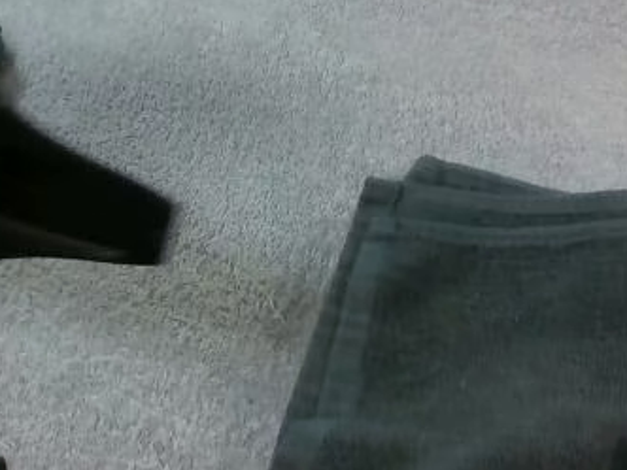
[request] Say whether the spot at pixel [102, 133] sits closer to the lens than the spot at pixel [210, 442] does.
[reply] Nope
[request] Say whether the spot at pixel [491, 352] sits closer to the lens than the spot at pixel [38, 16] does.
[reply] Yep
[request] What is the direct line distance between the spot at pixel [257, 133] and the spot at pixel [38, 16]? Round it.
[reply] 16 cm
